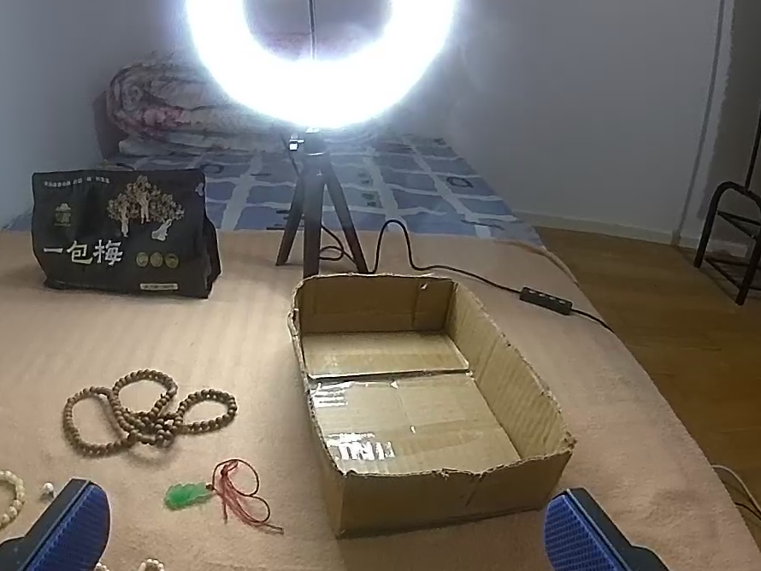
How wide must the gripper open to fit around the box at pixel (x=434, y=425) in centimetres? 18.6 centimeters.
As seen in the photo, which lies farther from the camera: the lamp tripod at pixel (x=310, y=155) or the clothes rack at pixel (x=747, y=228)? The clothes rack.
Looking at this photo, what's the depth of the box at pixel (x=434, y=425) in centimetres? 42.1 centimeters.
